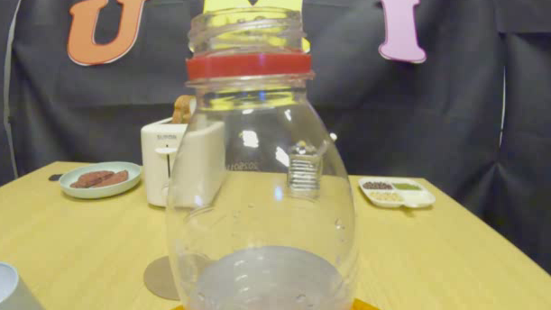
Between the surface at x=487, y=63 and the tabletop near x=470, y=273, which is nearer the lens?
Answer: The tabletop near x=470, y=273.
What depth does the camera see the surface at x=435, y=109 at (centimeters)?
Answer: 80.2 centimeters.
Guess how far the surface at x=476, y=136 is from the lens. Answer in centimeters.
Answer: 81.3 centimeters.
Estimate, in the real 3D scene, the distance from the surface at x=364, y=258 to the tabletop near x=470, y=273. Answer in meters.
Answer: 0.158 meters.
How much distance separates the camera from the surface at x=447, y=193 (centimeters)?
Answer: 84.7 centimeters.
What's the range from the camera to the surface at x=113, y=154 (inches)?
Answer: 33.5 inches.
